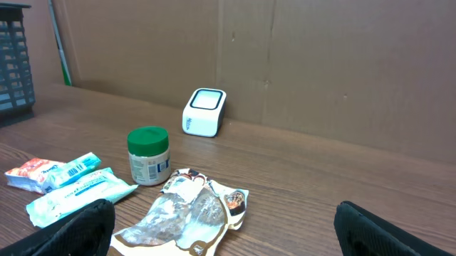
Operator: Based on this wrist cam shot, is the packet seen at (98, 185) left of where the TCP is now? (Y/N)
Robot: Y
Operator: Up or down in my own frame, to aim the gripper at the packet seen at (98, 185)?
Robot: down
